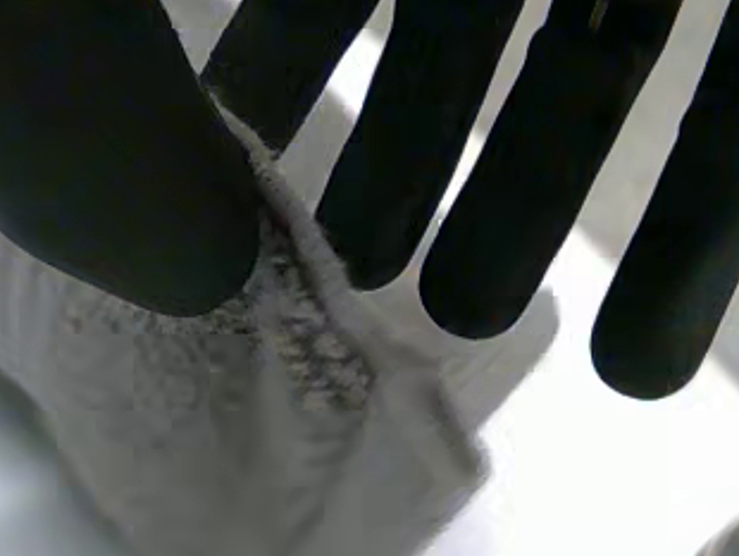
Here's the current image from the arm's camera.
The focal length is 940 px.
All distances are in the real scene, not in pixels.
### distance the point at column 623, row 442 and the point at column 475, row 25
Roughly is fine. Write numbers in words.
Thirty centimetres.

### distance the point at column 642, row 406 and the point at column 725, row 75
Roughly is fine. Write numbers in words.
Thirty-five centimetres.

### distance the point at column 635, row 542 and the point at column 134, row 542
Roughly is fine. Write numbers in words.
Twenty-one centimetres.

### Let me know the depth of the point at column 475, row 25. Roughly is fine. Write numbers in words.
Fourteen centimetres.

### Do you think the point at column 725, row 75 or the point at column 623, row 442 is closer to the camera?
The point at column 725, row 75.

